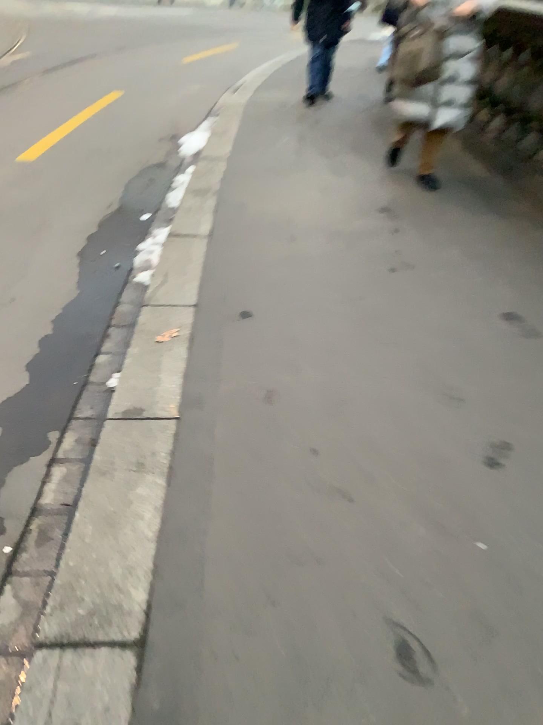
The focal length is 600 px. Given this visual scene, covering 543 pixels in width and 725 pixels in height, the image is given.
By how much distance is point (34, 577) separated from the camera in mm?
1548

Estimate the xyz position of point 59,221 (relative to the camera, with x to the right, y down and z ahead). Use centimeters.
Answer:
(-135, -85, 381)

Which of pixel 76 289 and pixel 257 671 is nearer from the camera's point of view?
pixel 257 671

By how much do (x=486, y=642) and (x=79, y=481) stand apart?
1.25m

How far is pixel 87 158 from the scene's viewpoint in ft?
16.3

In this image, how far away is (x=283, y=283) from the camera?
2.88 meters

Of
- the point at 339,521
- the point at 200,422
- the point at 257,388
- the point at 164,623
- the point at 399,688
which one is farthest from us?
the point at 257,388

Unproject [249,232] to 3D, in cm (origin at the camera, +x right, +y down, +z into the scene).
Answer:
(-12, -70, 341)

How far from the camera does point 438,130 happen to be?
393 centimetres

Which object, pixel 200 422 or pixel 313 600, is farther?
pixel 200 422

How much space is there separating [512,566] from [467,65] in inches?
124

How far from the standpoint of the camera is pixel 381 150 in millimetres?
4938

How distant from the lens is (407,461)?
6.08 ft

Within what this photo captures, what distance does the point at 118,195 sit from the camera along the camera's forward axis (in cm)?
425

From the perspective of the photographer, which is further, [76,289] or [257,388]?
[76,289]

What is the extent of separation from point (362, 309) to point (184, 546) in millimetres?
1462

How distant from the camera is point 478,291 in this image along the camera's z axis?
9.25 feet

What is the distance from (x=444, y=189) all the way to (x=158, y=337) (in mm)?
2532

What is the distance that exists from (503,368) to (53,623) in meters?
1.75

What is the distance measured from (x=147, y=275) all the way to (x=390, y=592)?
7.05 ft

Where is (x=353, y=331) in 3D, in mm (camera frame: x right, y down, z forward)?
(350, -98, 2512)

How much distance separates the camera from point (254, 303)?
271 centimetres

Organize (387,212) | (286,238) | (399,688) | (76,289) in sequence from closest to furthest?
(399,688) < (76,289) < (286,238) < (387,212)
